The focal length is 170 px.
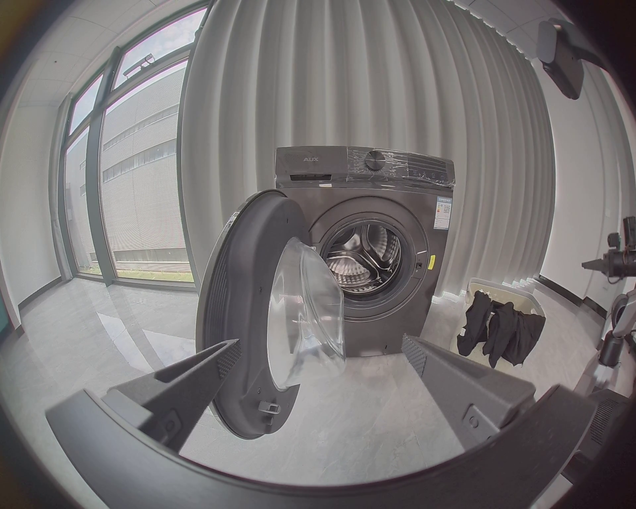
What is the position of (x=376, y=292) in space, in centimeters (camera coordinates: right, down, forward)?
(23.3, 15.2, 65.8)

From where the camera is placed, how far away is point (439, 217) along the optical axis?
49.7 centimetres

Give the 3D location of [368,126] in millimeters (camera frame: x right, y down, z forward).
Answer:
(273, -693, 776)

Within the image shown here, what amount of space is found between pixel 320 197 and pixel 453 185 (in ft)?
1.458

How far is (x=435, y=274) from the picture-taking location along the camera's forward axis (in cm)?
56.4

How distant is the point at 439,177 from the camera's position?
450 millimetres

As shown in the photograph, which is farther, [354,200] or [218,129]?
[218,129]

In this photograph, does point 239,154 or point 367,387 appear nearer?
point 367,387

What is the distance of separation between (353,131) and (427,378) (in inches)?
42.61

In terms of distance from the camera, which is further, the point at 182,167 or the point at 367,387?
the point at 182,167

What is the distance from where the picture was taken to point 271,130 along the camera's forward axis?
30.06 inches

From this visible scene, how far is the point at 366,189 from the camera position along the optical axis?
482mm

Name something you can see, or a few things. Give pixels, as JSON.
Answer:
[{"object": "window", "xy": [132, 166]}]

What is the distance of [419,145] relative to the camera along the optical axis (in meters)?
0.826

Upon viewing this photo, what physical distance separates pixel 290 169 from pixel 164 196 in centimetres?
126.7

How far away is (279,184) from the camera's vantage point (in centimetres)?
48.9

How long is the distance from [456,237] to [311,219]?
1.039 metres

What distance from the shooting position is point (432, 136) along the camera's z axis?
2.491 feet
